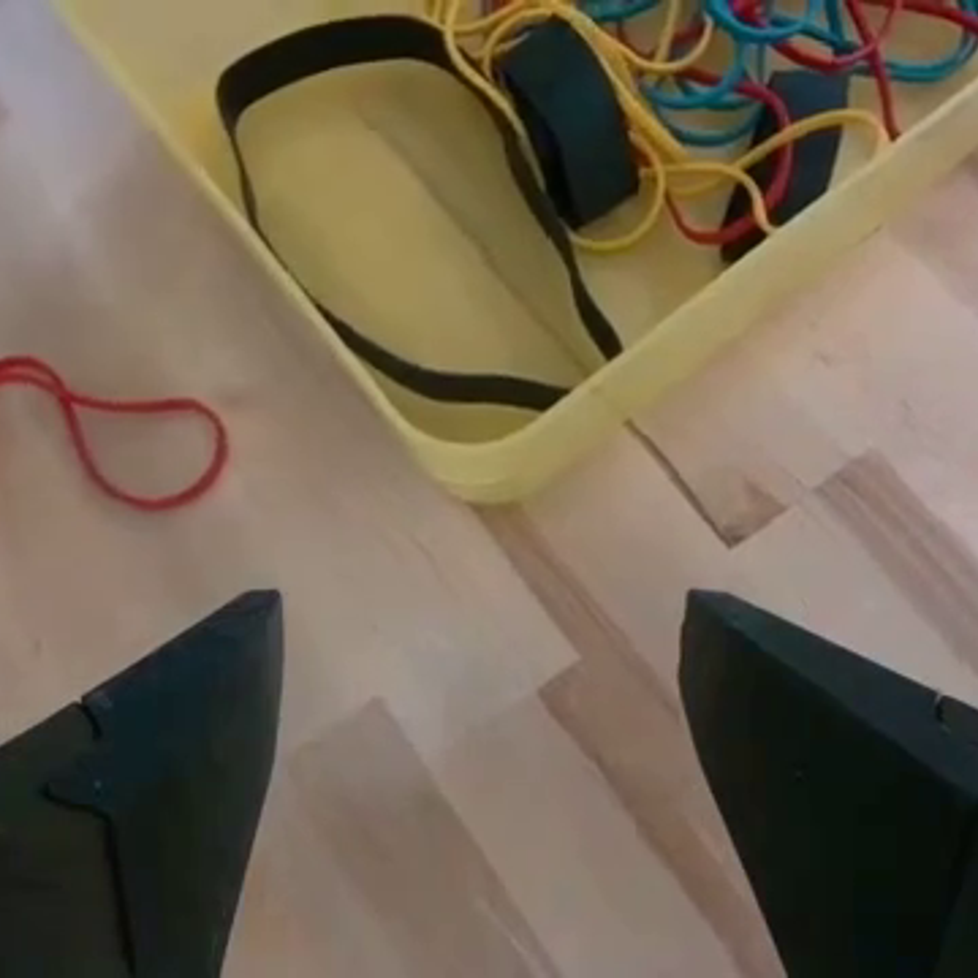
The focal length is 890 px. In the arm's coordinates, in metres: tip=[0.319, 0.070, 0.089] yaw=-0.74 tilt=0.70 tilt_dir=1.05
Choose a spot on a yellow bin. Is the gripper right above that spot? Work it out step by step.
Yellow bin: pixel (397, 221)
Going straight down, the gripper lands at: (538, 703)
Gap right in the image ≈ -0.033 m
Gap up in the image ≈ 0.131 m
Image right, in the arm's axes = (cos(yaw), sin(yaw)) = (cos(-0.74), sin(-0.74)) = (0.738, -0.674)
Image up, in the arm's axes = (-sin(yaw), cos(yaw)) = (0.674, 0.738)
Move = gap right × image right + gap up × image up = -0.033 × (0.738, -0.674) + 0.131 × (0.674, 0.738) = (0.064, 0.119) m
New position = tip + move = (0.319, 0.070) + (0.064, 0.119) = (0.383, 0.189) m
Distance to move = √(0.064² + 0.119²) = 0.135 m
Lined up (within 0.02 m)? 0.135 ≥ 0.02, so no
